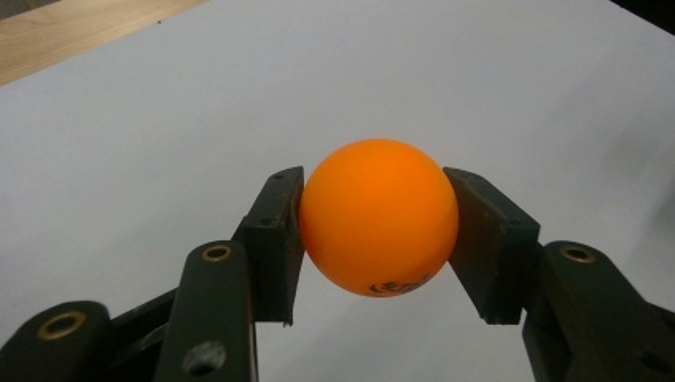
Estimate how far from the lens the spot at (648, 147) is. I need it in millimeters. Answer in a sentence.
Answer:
From the viewpoint of this photo, the spot at (648, 147) is 279 millimeters away.
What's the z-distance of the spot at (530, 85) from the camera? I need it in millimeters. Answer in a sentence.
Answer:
The estimated depth of the spot at (530, 85) from the camera is 299 millimeters.
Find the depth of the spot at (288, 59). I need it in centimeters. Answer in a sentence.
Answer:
From where the picture was taken, the spot at (288, 59) is about 28.3 centimeters away.
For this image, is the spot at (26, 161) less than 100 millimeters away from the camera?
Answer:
Nope
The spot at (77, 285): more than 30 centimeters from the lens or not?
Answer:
Nope
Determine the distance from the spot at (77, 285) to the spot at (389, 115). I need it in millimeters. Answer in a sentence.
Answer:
A straight line from the spot at (77, 285) to the spot at (389, 115) would be 227 millimeters long.
